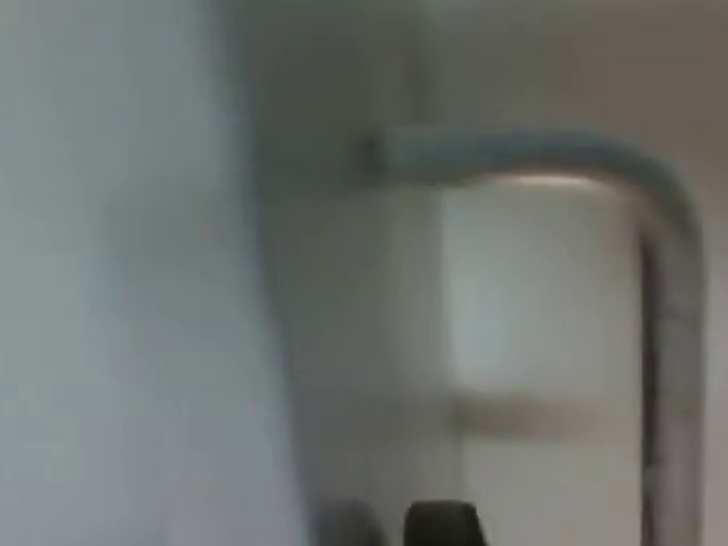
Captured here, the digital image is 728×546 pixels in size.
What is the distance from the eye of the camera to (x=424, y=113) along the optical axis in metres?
0.15

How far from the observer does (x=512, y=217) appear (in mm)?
154

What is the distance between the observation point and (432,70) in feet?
0.49

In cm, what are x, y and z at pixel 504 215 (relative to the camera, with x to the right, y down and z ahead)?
(1.7, -0.7, 15.5)

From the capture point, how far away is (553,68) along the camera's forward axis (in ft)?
0.47

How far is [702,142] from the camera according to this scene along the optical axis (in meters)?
0.14

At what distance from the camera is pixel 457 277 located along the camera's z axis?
0.522 feet

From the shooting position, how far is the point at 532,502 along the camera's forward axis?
168 millimetres

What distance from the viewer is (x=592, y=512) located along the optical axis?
166 millimetres

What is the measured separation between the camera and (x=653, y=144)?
0.14 metres

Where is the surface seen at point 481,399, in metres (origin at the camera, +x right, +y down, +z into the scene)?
(0.015, 0.017, 0.165)

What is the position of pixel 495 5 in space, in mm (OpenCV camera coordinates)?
(15, -31, 144)
